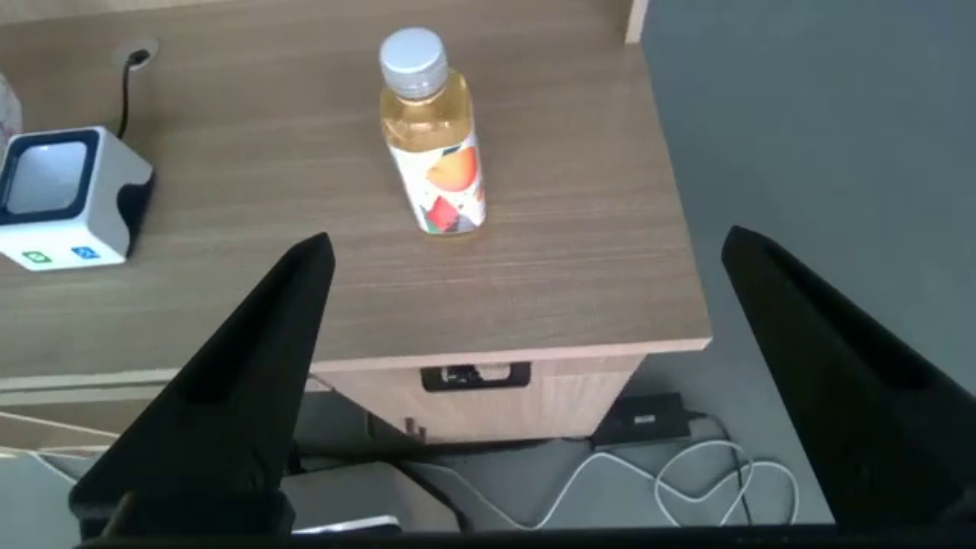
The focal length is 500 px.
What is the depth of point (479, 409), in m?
0.674
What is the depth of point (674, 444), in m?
1.034
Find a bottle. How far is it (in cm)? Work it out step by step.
Pixel: (424, 98)
Edge pixels: (386, 138), (473, 124)
Span in pixels = sqrt((473 - 386)^2 + (138 - 124)^2) = 88 px
Real span: about 6.1 cm
Distance = focal length * real span / span in pixels = 500 * 6.1 / 88 = 34.7 cm
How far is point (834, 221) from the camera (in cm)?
118.3
